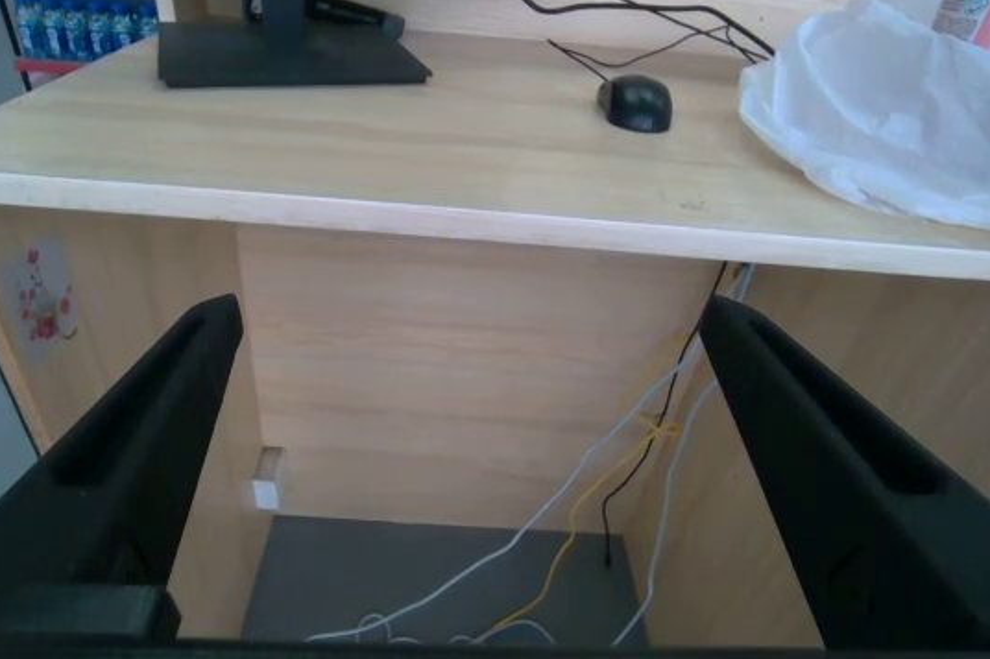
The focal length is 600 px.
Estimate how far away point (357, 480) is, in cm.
115.8
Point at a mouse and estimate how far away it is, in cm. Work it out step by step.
Pixel: (638, 106)
Endpoints: (599, 105), (671, 105)
Span in pixels = 671 − 599 = 72 px
Real span ≈ 5.5 cm
Depth = focal length × real span / span in pixels = 600 × 5.5 / 72 = 45.8 cm
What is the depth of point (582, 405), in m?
1.012
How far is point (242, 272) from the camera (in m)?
0.860
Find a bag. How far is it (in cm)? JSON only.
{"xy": [894, 106], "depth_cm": 34.7}
